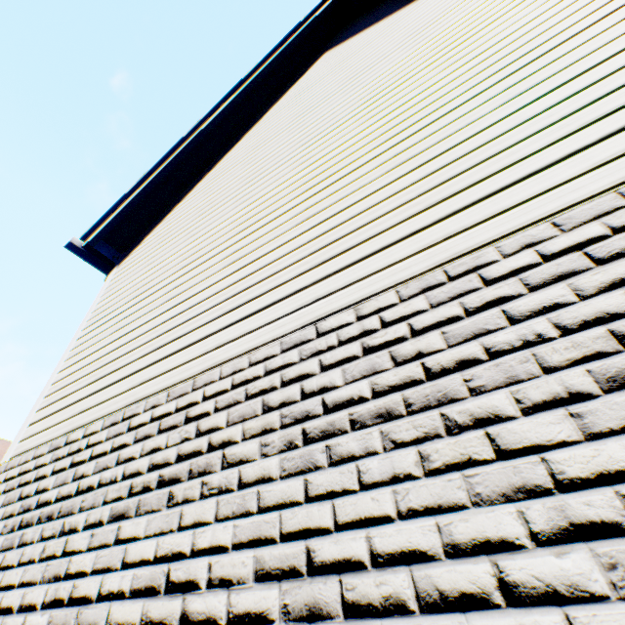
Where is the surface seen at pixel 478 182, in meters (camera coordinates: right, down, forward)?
(0.98, -0.78, 1.86)

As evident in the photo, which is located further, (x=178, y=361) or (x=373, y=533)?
(x=178, y=361)

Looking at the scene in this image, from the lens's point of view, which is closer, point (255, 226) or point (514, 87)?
point (514, 87)

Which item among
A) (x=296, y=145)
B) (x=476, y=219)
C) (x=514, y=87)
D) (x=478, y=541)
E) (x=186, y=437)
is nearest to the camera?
(x=478, y=541)

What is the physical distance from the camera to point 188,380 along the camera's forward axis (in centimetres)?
227

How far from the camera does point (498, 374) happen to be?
1.20 metres

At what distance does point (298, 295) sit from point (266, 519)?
130 centimetres

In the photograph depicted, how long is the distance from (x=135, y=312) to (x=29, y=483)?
1788 millimetres

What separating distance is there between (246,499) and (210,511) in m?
0.23

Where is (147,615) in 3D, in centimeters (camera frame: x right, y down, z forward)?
(-74, 136, 140)

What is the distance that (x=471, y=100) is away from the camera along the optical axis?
2408 millimetres

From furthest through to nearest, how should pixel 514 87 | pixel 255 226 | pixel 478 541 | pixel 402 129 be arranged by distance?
1. pixel 255 226
2. pixel 402 129
3. pixel 514 87
4. pixel 478 541

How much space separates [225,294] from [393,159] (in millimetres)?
1785

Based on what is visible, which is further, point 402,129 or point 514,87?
point 402,129

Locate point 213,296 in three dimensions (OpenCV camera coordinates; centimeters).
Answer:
(-89, -15, 282)

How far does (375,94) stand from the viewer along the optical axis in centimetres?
353

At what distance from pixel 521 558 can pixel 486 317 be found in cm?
84

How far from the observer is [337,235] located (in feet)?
7.61

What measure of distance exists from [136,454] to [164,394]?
0.43m

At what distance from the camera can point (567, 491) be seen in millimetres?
924

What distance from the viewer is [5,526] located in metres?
2.46

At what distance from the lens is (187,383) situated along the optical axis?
2266 mm

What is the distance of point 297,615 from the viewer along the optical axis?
1.10 meters
